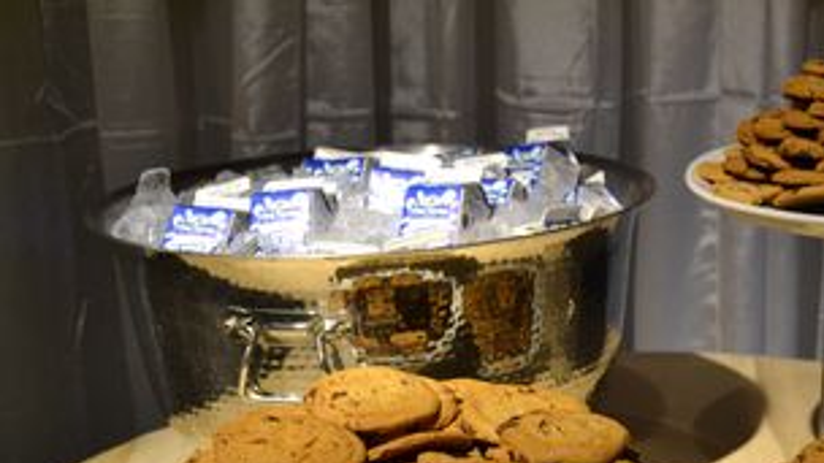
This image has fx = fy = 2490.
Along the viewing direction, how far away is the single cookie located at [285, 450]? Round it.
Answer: 1.35 meters
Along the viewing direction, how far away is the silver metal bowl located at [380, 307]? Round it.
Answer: 1.61 meters
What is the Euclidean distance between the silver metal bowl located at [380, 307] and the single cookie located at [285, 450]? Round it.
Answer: 0.28 meters
